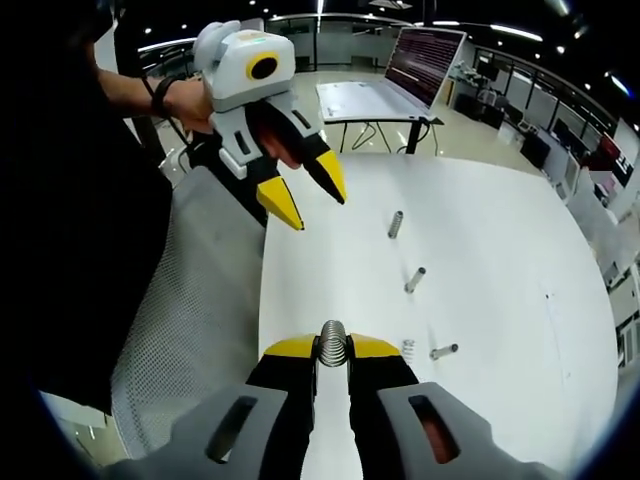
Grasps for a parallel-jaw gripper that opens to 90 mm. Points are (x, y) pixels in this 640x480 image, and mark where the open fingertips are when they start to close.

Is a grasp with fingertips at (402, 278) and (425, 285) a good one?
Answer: Yes

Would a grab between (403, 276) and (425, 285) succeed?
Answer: Yes

